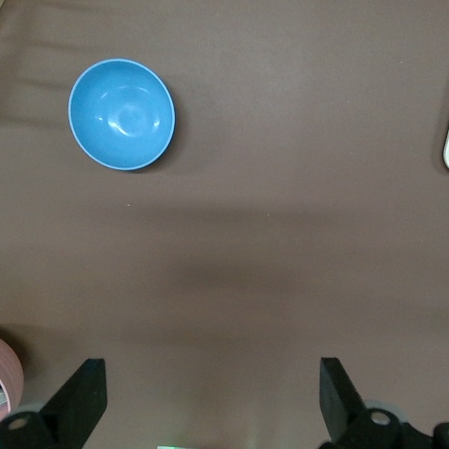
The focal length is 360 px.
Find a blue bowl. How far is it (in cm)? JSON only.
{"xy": [120, 109], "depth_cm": 48.5}
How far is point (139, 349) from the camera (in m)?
0.59
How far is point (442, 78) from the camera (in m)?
0.48
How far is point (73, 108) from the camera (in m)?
0.45
